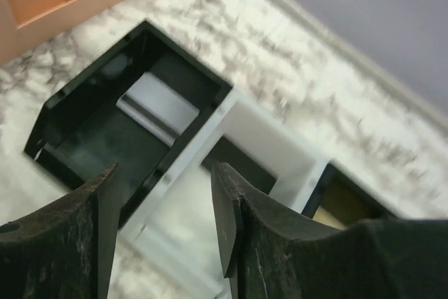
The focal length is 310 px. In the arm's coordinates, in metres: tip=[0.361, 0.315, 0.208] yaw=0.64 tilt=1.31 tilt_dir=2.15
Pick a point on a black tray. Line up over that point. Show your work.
Black tray: pixel (107, 124)
Spot straight below the gripper: (139, 215)
Gap right in the picture: about -0.036 m
Gap up in the picture: about 0.109 m
Picture right, in the arm's axes = (cos(yaw), sin(yaw)) = (cos(0.64), sin(0.64)) = (0.802, 0.597)
Picture up, in the arm's axes = (-sin(yaw), cos(yaw)) = (-0.597, 0.802)
Move = gap right * picture right + gap up * picture up = -0.036 * (0.802, 0.597) + 0.109 * (-0.597, 0.802) = (-0.094, 0.066) m
Goal = tip + move = (0.361, 0.315) + (-0.094, 0.066) = (0.267, 0.381) m
Length of the move = sqrt((-0.094)^2 + 0.066^2) = 0.115 m
Lined up to begin with (within 0.02 m)? 0.115 >= 0.02, so no
